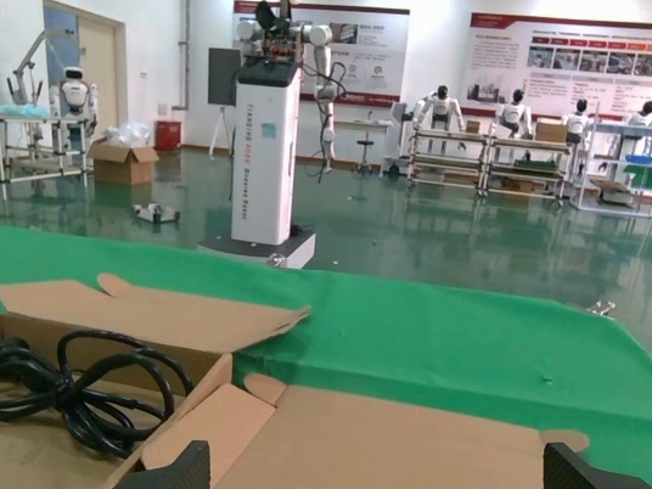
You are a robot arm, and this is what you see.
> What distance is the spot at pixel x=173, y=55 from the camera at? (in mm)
I'd say 6897 millimeters.
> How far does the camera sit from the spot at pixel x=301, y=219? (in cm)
It's about 435.6 centimeters away.
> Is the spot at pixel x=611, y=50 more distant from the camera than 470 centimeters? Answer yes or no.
Yes.
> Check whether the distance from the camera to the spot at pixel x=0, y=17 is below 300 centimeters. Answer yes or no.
No.
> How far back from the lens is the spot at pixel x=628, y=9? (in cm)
Roughly 573.7 centimeters from the viewpoint.
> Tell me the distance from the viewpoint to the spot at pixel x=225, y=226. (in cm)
The depth is 396.2 centimeters.
